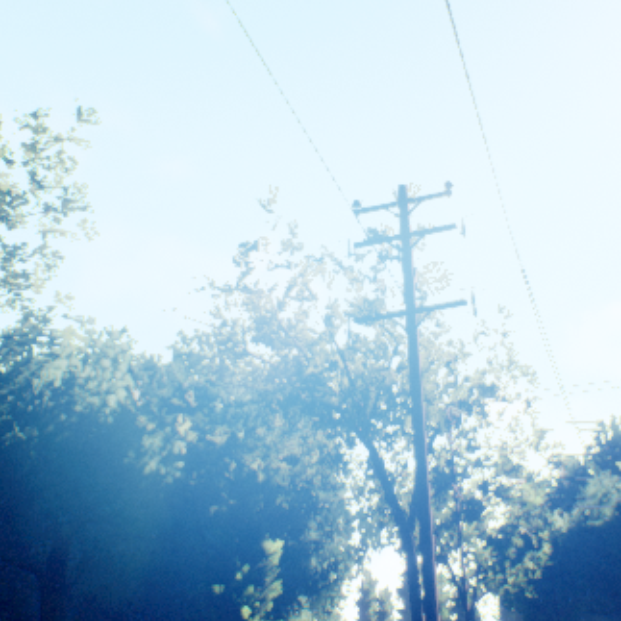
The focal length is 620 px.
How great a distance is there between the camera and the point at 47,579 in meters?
64.5

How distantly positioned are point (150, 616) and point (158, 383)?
2263 cm

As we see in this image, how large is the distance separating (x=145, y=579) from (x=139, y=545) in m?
4.16

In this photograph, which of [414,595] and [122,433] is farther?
[122,433]

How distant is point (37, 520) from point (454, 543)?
34.5 meters

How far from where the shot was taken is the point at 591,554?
5841 cm

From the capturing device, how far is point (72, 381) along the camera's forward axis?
61363 millimetres

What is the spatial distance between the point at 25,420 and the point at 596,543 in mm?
53195

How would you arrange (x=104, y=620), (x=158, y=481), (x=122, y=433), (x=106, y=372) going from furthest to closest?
(x=104, y=620) > (x=106, y=372) > (x=122, y=433) > (x=158, y=481)

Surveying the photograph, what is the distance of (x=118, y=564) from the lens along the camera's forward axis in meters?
59.3

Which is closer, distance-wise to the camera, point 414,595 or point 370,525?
point 414,595

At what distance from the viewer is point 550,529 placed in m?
62.6

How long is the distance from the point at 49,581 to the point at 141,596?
10.5 meters

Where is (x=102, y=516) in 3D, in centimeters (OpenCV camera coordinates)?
(-1791, 1800, 5921)

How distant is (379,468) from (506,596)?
22.2 metres

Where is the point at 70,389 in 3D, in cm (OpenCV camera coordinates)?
(-2196, 710, 6165)

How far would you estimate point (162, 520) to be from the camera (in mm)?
55412

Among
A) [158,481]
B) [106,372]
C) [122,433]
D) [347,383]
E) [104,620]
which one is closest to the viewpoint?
[347,383]

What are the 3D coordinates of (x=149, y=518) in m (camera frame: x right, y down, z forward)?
(-13.20, 17.36, 56.04)

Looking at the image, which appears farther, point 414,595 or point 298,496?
point 298,496

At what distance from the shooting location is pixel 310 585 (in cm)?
6812

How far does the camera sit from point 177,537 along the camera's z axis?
56088mm

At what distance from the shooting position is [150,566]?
5979cm
